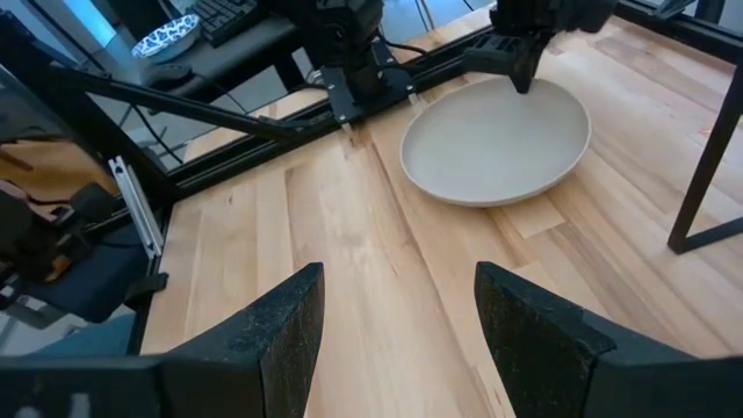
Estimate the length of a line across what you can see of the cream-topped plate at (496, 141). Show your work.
Real size ≈ 19.9 cm
Edge pixels: (406, 172), (586, 111)
Apparent size = √((586 - 406)² + (172 - 111)²) = 190 px
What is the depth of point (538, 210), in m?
0.361
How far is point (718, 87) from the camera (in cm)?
38.7
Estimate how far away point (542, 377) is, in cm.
7.3
